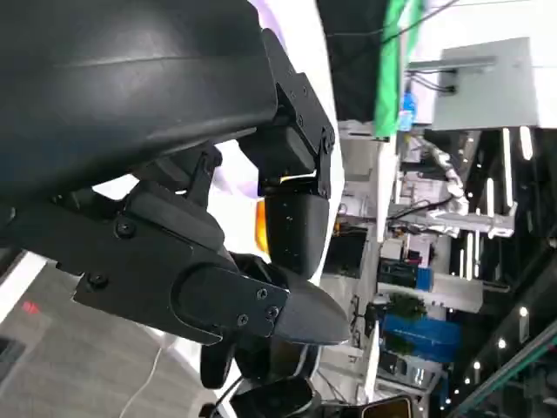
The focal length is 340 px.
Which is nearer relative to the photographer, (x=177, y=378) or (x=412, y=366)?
(x=177, y=378)

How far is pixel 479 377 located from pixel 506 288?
1167 millimetres

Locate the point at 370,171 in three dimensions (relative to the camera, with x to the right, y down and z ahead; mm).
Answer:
(328, -145, 1293)

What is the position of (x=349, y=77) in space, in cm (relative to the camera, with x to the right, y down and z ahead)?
(17.8, -35.7, 92.0)

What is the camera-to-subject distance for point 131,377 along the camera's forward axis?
1295mm

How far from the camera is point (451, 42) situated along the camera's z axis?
6.244 ft

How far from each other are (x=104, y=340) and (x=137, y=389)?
0.310 m

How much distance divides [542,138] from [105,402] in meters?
4.820

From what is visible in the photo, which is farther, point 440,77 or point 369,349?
point 369,349

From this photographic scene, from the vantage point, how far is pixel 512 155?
4.238 m

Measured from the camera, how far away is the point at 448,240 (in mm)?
4716

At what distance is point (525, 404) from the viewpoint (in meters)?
3.726

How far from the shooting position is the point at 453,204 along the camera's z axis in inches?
80.83

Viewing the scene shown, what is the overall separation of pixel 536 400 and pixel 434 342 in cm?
124.8

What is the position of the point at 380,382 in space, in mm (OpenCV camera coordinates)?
(1340, 2378, 4676)

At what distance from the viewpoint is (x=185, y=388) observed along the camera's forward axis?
5.313ft

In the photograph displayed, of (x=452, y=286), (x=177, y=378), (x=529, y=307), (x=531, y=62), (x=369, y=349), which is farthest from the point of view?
(x=452, y=286)

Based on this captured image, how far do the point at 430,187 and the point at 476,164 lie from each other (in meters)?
1.519

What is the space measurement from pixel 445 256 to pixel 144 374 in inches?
170.43

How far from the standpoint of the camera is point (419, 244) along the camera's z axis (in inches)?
188.76

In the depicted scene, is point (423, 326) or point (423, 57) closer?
point (423, 57)

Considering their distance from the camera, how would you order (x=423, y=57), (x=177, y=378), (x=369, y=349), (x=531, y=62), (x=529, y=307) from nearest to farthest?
(x=531, y=62), (x=177, y=378), (x=423, y=57), (x=369, y=349), (x=529, y=307)

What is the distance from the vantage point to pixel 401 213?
2.233 m
